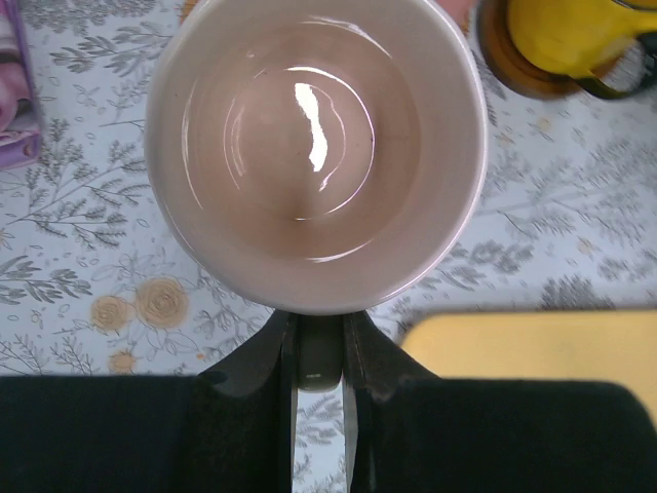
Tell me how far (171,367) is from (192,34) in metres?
0.258

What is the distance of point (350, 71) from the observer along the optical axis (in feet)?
0.406

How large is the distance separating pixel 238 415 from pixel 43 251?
325mm

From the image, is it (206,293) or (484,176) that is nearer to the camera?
(484,176)

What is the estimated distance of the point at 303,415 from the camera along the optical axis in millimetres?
298

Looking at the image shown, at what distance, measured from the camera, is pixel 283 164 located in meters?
0.132

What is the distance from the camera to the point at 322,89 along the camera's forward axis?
12.8cm

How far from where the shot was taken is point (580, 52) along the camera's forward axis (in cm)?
25.0

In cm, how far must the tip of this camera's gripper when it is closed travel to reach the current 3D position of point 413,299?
16.2

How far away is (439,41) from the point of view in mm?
102

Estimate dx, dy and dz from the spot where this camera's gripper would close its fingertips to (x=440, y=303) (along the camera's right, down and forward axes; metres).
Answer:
(0.085, 0.019, 0.148)

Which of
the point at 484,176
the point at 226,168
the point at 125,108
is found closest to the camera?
the point at 484,176

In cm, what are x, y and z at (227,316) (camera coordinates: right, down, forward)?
(-7.7, 4.8, 29.7)

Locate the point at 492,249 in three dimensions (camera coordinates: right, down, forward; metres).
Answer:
(0.120, -0.002, 0.297)

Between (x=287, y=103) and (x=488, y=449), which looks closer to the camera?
(x=488, y=449)

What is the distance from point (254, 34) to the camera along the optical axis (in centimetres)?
11.0

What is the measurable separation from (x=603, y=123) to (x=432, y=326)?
19.9 centimetres

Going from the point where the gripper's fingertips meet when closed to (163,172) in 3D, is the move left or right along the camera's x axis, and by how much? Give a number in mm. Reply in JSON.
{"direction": "left", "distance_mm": 39}

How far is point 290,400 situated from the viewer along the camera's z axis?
0.082 meters

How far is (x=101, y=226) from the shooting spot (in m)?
0.296

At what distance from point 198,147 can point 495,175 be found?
0.802 feet

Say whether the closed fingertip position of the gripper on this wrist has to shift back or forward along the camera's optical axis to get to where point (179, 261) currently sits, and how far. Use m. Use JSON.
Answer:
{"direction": "forward", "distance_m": 0.148}

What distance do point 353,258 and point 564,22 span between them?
220mm

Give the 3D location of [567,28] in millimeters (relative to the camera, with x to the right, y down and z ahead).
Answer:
(141, -134, 235)

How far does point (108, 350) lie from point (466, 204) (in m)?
0.292

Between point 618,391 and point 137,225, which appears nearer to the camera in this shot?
point 618,391

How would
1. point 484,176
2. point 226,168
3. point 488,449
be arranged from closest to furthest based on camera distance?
point 488,449
point 484,176
point 226,168
